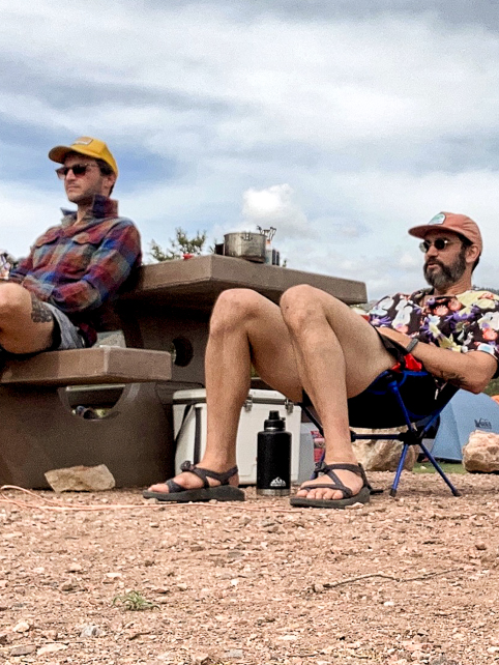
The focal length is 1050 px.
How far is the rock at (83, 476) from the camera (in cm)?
459.0
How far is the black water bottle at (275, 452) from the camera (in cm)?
428.5
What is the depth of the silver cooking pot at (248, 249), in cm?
481.6
